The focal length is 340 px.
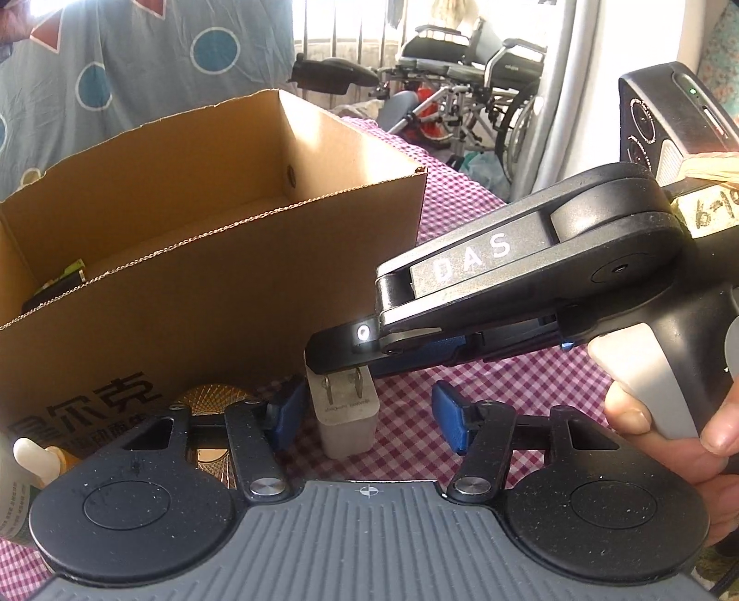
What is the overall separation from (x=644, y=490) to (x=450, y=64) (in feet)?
4.534

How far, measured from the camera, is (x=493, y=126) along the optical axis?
3.491 ft

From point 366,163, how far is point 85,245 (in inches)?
10.52

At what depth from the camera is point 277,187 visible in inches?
12.64

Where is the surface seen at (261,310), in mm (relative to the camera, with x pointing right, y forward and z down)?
(-48, 147, 3)

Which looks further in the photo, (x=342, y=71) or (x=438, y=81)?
(x=438, y=81)

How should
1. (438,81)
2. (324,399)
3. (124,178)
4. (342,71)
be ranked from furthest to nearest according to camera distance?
(438,81)
(342,71)
(124,178)
(324,399)

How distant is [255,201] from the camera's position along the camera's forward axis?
317 millimetres

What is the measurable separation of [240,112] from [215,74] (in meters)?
1.206

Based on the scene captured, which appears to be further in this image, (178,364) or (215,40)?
(215,40)

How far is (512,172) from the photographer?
1.152m

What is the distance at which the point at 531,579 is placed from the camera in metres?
0.036

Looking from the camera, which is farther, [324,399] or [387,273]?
[324,399]

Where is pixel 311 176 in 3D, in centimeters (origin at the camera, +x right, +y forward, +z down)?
(-4.6, 25.2, -9.8)

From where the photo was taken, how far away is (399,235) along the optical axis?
16.3 centimetres

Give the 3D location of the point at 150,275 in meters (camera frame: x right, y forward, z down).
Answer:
(-0.077, 0.104, -0.010)

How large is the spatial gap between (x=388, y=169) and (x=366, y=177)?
0.95 inches

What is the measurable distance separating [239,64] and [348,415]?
148.4 cm

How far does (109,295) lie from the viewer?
0.321 feet

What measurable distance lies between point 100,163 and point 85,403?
210mm

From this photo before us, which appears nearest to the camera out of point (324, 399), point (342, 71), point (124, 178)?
point (324, 399)

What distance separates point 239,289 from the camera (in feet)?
0.434

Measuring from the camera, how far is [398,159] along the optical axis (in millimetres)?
154
